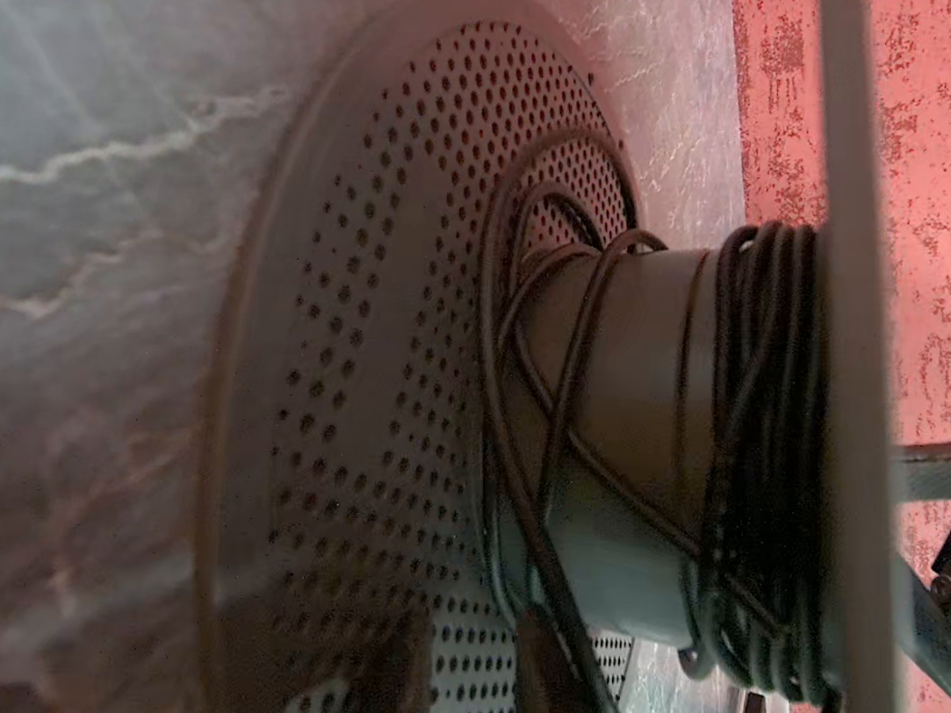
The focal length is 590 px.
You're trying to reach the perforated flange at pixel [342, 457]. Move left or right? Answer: Left.
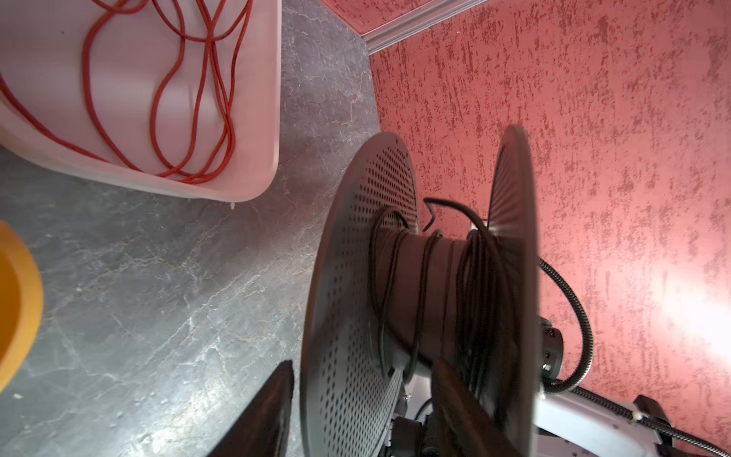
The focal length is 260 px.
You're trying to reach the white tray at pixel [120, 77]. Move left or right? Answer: Left.
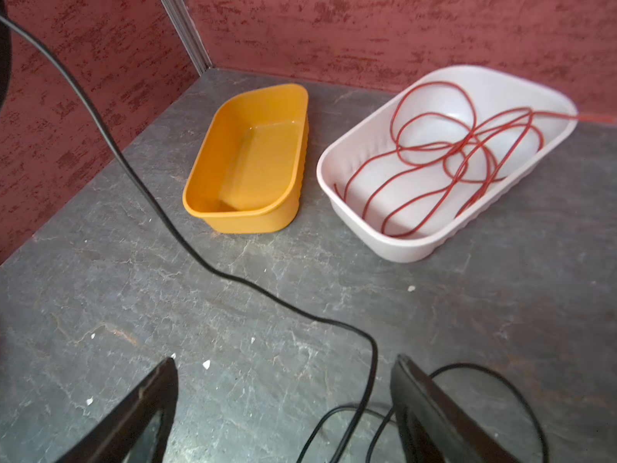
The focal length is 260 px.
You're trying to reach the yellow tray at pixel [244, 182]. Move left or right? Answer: Left.
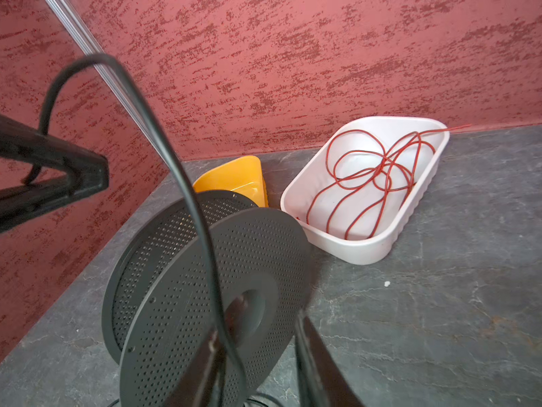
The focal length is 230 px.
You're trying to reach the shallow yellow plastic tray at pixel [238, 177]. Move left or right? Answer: Left.
